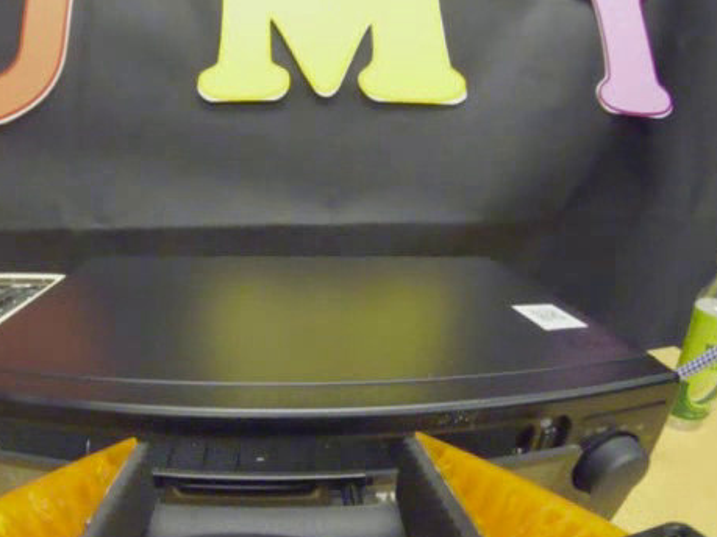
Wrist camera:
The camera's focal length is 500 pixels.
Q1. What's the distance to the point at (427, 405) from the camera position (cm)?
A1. roughly 17.2cm

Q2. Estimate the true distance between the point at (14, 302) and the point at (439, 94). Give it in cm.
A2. roughly 54.6cm

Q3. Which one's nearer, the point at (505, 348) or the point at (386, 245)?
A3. the point at (505, 348)

